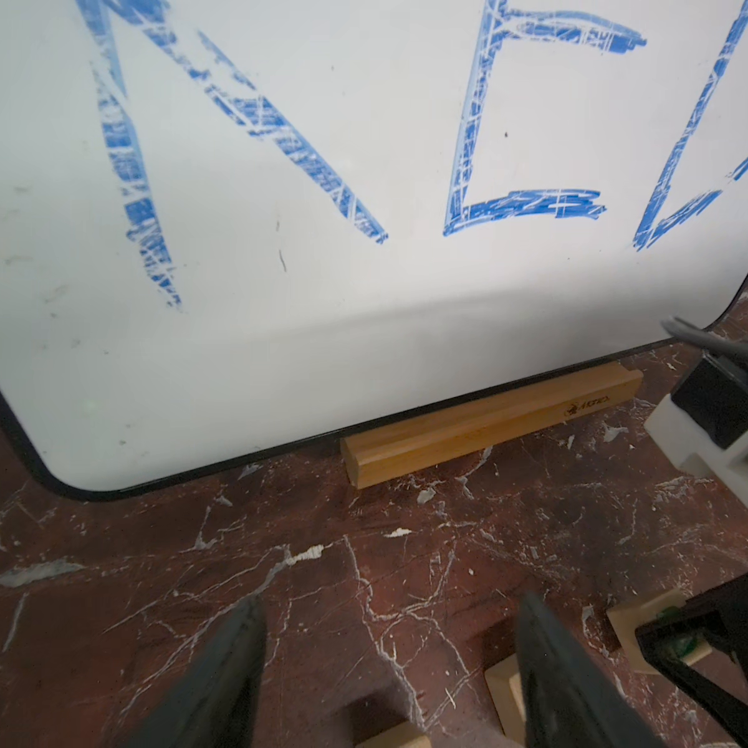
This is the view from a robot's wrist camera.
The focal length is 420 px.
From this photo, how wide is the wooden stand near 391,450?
0.9 inches
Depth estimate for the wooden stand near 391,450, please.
8.1 inches
